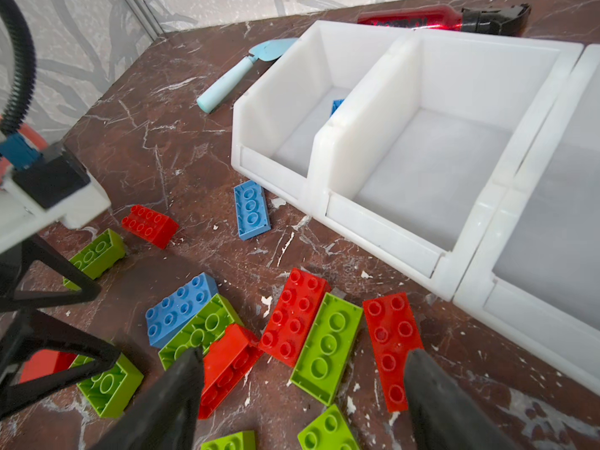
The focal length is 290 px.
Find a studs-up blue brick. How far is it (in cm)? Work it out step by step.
Position in the image: (173, 311)
Edge pixels: (167, 297), (190, 320)
Size in the image = sqrt((190 - 167)^2 + (320 - 297)^2) = 33 px
True size: about 3.1 cm
Distance = focal length * true size / size in the image = 290 * 3.1 / 33 = 27.2 cm
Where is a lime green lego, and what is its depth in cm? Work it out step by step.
Position in the image: (331, 338)
Edge pixels: (306, 340), (347, 357)
Size in the image = sqrt((347 - 306)^2 + (357 - 340)^2) = 44 px
True size: about 3.2 cm
Distance = focal length * true size / size in the image = 290 * 3.2 / 44 = 21.1 cm
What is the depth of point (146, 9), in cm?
71.9
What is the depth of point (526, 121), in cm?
17.6
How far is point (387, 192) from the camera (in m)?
0.270
